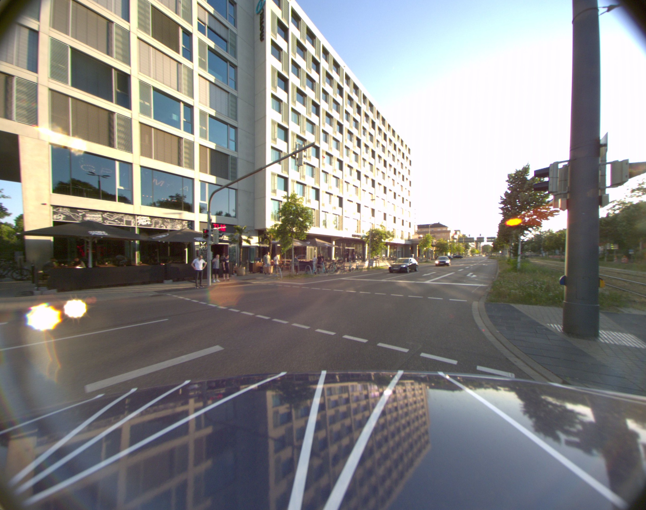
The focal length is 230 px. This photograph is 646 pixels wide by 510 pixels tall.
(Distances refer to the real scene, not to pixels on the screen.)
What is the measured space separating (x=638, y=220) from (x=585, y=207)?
3768 centimetres

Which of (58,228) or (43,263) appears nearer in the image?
(58,228)

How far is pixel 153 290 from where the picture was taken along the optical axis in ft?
38.6

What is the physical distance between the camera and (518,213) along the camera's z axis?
1572cm

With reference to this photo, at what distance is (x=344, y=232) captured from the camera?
3542cm

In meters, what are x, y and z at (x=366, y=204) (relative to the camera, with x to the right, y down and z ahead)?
(7.61, -9.62, 41.08)

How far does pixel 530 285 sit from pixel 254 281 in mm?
14663

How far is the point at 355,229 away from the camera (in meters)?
39.5

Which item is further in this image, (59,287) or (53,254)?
(53,254)

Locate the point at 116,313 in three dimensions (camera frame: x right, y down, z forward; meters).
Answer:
(-6.68, 1.81, 7.28)

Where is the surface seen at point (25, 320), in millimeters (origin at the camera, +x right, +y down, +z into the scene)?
(-8739, 1846, 6629)

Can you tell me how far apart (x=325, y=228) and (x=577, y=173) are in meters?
29.0

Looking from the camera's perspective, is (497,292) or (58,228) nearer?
(497,292)

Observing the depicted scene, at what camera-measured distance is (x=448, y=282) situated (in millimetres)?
13742

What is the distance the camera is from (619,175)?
3722 millimetres

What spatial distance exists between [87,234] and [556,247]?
281ft

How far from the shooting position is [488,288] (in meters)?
11.1

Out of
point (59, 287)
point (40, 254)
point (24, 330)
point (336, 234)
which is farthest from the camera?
point (336, 234)

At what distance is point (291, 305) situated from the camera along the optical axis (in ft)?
26.1

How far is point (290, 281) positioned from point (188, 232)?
7985 millimetres

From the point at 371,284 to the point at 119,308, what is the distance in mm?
11402

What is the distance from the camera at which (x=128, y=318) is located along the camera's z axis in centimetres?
654

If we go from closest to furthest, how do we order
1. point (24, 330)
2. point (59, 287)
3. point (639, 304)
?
point (24, 330) < point (639, 304) < point (59, 287)
